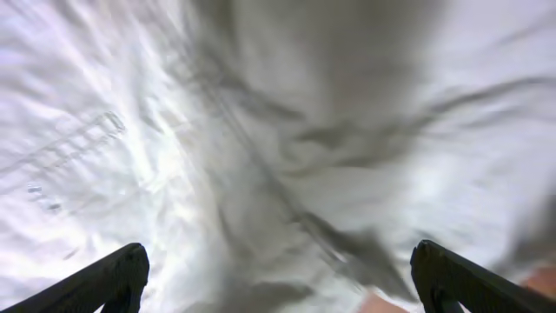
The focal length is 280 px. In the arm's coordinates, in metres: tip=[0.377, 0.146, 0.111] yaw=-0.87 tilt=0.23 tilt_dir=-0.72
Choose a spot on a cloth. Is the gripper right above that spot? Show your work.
Cloth: pixel (274, 137)
Where the gripper would land: (239, 134)
Gap right in the image ≈ 0.025 m
Gap up in the image ≈ -0.004 m
Image right, in the arm's axes = (cos(yaw), sin(yaw)) = (cos(-0.87), sin(-0.87)) = (0.645, -0.764)
Image up, in the arm's axes = (-sin(yaw), cos(yaw)) = (0.764, 0.645)
Move = gap right * image right + gap up * image up = 0.025 * (0.645, -0.764) + (-0.004) * (0.764, 0.645) = (0.013, -0.022) m
Goal = tip + move = (0.377, 0.146) + (0.013, -0.022) = (0.390, 0.124) m
Length of the move = sqrt(0.013^2 + (-0.022)^2) = 0.026 m
Lined up (within 0.02 m)? 0.026 >= 0.02, so no
